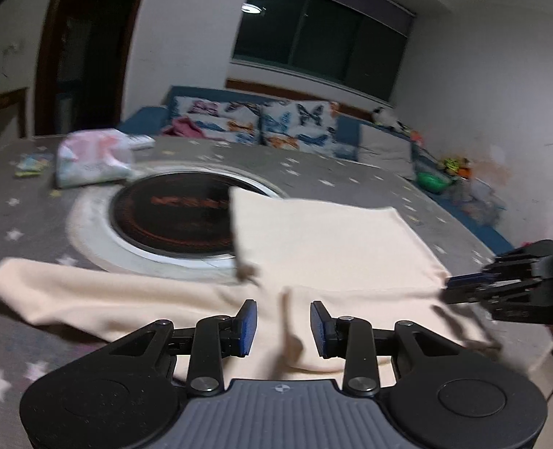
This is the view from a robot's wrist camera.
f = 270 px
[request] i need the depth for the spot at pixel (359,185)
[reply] 0.576 m
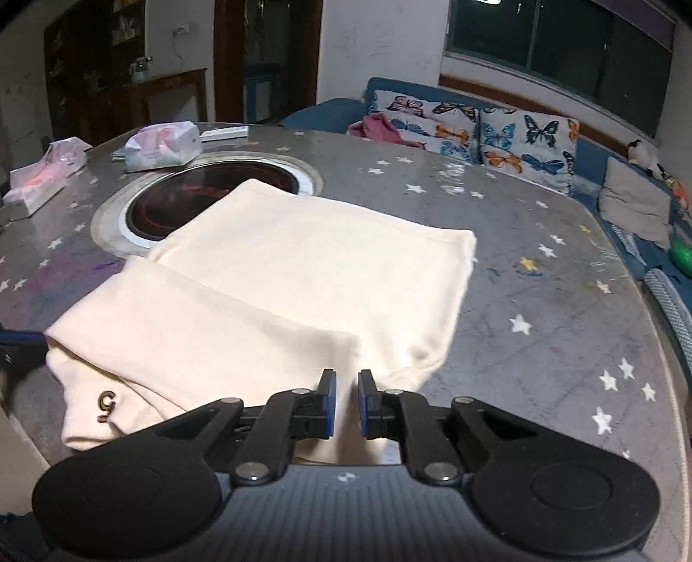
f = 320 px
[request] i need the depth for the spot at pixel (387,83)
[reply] 1.577 m
